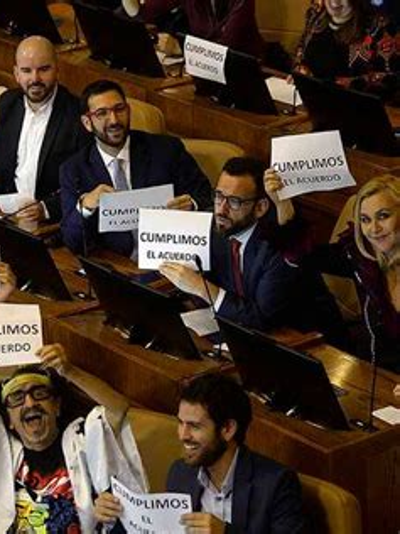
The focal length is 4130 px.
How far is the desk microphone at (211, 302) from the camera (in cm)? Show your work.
Edges: (200, 258), (215, 359)
True size across the view ≈ 29.1 cm
Size in pixels = √((215 - 200)² + (359 - 258)²) = 102 px
Depth = focal length · true size / size in pixels = 4130 · 29.1 / 102 = 1178.3 cm
